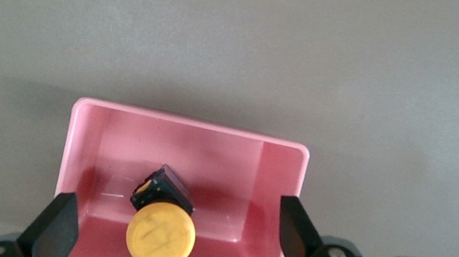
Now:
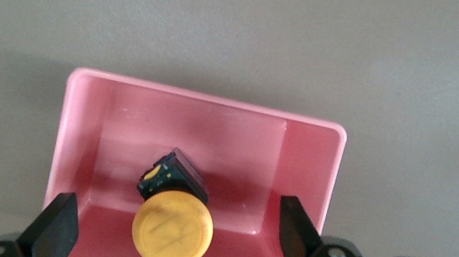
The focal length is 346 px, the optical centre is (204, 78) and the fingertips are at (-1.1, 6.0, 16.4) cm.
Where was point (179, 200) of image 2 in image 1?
[167, 210]
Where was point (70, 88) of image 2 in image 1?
[74, 115]
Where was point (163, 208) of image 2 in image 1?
[153, 217]
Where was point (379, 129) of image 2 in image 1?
[345, 146]
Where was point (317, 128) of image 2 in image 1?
[288, 148]
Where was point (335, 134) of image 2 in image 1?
[301, 154]
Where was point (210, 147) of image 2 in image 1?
[196, 163]
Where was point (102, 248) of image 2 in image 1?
[98, 253]
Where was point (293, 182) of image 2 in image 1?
[268, 195]
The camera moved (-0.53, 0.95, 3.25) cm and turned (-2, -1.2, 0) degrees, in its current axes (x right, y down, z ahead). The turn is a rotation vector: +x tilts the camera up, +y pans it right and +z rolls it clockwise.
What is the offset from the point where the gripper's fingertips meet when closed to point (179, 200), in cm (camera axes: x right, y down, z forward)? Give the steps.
Same point in image 1: (167, 210)
Lens distortion: small
Without the rotation = (167, 210) rotated by (2, 1.2, 0) degrees = (175, 196)
Shift in x = 175 − 179 = -4 px, too small to triangulate
Estimated depth ≈ 16.6 cm
Right of the camera = (x − centre x) × depth / focal length = (179 − 204) × 16.6 / 346 = -1.2 cm
Down from the camera = (y − centre y) × depth / focal length = (200 − 78) × 16.6 / 346 = 5.9 cm
Offset = (right, down, depth) − fingertips = (-1.2, 5.9, 16.6) − (-1.1, 6.0, 16.4) = (-0.1, -0.1, 0.2) cm
If I closed now, would that point be between the fingertips? yes
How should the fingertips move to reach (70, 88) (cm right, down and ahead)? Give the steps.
Same point in image 1: (74, 115)
Lens distortion: small
Without the rotation = (74, 115) rotated by (2, 1.2, 0) degrees = (83, 103)
Shift in y = 103 − 88 = 15 px
Pixels from centre = 103 − 78 = 25 px
Depth = (focal length × move down − pixels from centre × move ahead) / shift = (346 × 0.95 − 25 × 3.25) / 15 = (328.7 − 81.25) / 15 = 247.45 / 15 = 16.5 cm
Right of the camera = (x − centre x) × depth / focal length = (70 − 204) × 16.5 / 346 = -6.4 cm
Down from the camera = (y − centre y) × depth / focal length = (88 − 78) × 16.5 / 346 = 0.5 cm
Offset = (right, down, depth) − fingertips = (-6.4, 0.5, 16.5) − (-1.1, 6.0, 16.4) = (-5.3, -5.5, 0.1) cm
If I closed now, would that point be between the fingertips? no
